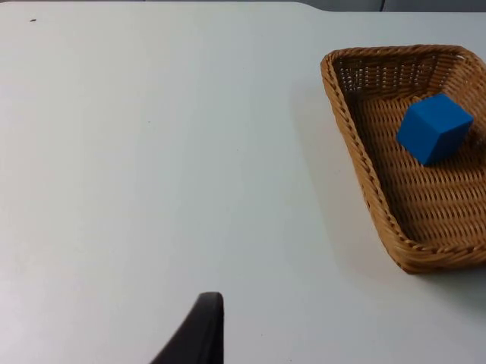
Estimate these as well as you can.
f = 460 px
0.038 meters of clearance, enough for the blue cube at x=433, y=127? no
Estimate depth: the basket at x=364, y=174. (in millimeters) 447 millimeters
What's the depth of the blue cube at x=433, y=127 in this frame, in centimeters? 48.8 centimeters
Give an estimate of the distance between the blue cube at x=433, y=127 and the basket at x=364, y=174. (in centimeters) 10.3 centimeters
